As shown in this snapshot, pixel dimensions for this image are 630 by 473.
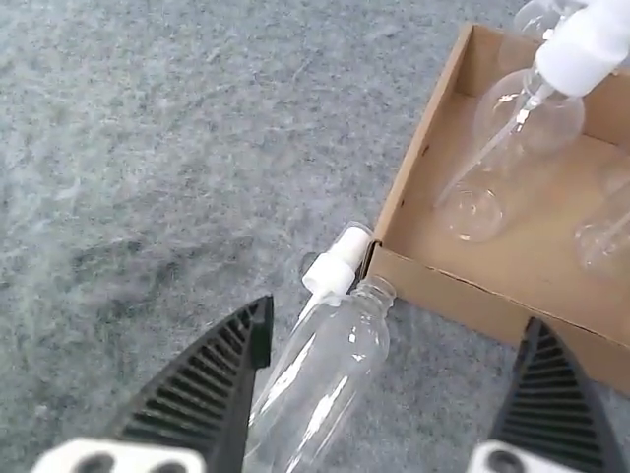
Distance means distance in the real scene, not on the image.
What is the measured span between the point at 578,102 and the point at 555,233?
0.343 feet

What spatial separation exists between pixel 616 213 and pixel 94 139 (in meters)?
0.32

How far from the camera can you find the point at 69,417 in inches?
8.13

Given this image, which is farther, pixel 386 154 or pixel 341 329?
pixel 386 154

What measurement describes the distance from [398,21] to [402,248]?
189mm

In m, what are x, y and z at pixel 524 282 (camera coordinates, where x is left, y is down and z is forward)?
(-0.107, 0.024, 0.239)

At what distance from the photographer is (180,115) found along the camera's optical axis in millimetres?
287

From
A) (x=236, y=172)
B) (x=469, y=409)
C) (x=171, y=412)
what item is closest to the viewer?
(x=171, y=412)

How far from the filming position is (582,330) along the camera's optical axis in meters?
0.18

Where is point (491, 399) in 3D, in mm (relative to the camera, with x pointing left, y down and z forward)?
(-80, 77, 213)

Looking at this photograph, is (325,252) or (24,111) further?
(24,111)

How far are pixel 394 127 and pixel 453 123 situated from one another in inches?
1.49

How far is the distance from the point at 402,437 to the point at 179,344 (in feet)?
0.38

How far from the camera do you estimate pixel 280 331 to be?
226 millimetres

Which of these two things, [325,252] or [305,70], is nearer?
[325,252]

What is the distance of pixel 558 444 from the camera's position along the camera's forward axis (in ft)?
0.26

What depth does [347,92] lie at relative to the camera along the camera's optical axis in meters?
0.30

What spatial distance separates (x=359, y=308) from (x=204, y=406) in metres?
0.13

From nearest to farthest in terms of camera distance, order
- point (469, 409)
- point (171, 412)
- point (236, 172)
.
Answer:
point (171, 412), point (469, 409), point (236, 172)

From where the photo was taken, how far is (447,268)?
24.2 centimetres

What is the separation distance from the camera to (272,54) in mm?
314

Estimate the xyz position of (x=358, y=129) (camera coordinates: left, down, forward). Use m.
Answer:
(-0.022, -0.069, 0.285)

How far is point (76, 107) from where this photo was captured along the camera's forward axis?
289 mm
